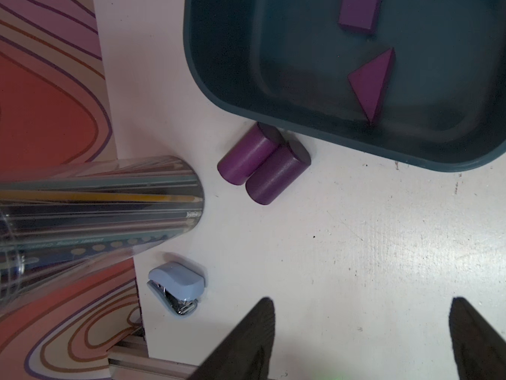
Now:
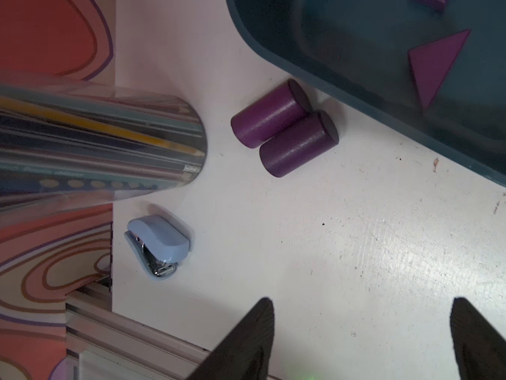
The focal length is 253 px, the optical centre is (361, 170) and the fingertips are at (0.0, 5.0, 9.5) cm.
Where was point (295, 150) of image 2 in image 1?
[275, 178]
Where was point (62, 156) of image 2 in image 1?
[85, 227]
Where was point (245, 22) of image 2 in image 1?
[208, 85]
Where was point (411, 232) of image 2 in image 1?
[389, 226]
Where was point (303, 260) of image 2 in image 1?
[304, 272]
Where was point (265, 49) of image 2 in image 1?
[227, 104]
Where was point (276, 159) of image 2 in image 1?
[260, 190]
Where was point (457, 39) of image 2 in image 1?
[384, 57]
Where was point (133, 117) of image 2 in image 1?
[136, 182]
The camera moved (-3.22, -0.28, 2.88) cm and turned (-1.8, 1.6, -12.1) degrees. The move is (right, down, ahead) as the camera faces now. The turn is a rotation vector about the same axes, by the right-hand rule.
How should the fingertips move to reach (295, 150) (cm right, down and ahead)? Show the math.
Match in image 1: (275, 178)
Lens distortion: small
With the camera's turn undone = (275, 178) rotated by (1.8, -1.6, 12.1) degrees = (268, 151)
Disparity in x = 268 - 295 = -27 px
Pixels from centre = 268 - 361 = -93 px
Depth = (focal length * move right - pixels from centre * move ahead) / disparity = (253 * (-3.22) - (-93) * 2.88) / (-27) = (-814.66 - (-267.84)) / (-27) = -546.82 / (-27) = 20.3 cm
Right of the camera = (x - centre x) * depth / focal length = (295 - 361) * 20.3 / 253 = -5.3 cm
Down from the camera = (y - centre y) * depth / focal length = (150 - 170) * 20.3 / 253 = -1.6 cm
From the fingertips = (right, down, depth) - fingertips = (-5.3, -1.6, 20.3) - (0.0, 5.0, 9.5) = (-5.3, -6.6, 10.8) cm
Between the fingers? no
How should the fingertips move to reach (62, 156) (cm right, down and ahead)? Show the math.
Match in image 1: (85, 227)
Lens distortion: small
With the camera's turn undone = (85, 227) rotated by (1.8, -1.6, 12.1) degrees = (65, 159)
Disparity in x = 65 - 62 = 3 px, too small to triangulate
Depth by eye ~ 14.8 cm
Right of the camera = (x - centre x) * depth / focal length = (62 - 361) * 14.8 / 253 = -17.5 cm
Down from the camera = (y - centre y) * depth / focal length = (156 - 170) * 14.8 / 253 = -0.8 cm
From the fingertips = (right, down, depth) - fingertips = (-17.5, -0.8, 14.8) - (0.0, 5.0, 9.5) = (-17.5, -5.8, 5.3) cm
Between the fingers? no
